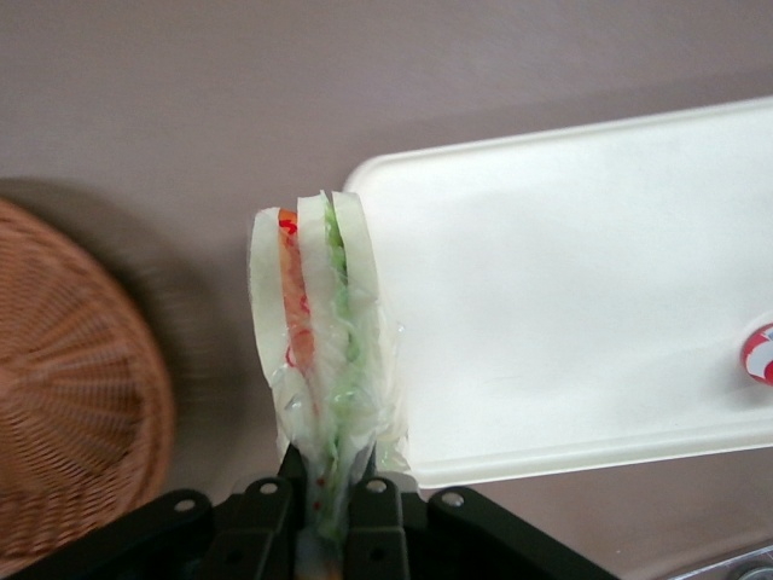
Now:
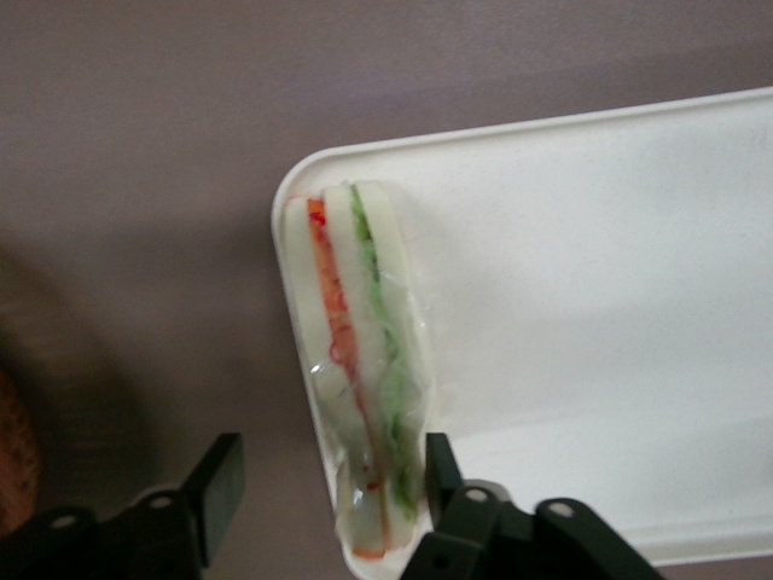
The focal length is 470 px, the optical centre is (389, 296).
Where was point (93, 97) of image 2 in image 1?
[221, 123]
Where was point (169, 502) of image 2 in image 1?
on the gripper
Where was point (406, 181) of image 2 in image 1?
[433, 178]
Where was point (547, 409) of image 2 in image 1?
[536, 344]
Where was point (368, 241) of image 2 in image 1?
moved
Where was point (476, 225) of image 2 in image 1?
[482, 208]
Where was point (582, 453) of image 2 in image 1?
[563, 379]
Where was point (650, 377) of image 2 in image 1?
[610, 319]
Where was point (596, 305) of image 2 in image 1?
[568, 265]
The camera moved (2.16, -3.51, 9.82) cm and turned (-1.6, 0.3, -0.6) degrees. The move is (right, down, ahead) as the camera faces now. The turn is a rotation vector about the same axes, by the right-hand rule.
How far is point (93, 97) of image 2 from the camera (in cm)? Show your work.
Match in image 1: (221, 123)
Lens distortion: small
With the camera's turn undone = (221, 123) rotated by (1.6, -0.3, 0.6) degrees = (218, 106)
Shift in x = 218 - 93 = 125 px
Pixels from centre = 218 - 389 = -171 px
Depth = (focal length × move right - pixels from centre × move ahead) / shift = (470 × 2.16 - (-171) × 9.82) / 125 = (1015.2 - (-1679.22)) / 125 = 2694.42 / 125 = 21.6 cm
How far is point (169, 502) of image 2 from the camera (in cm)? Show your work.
Match in image 1: it moves with the camera, so can't triangulate
Depth by eye ≈ 11.1 cm
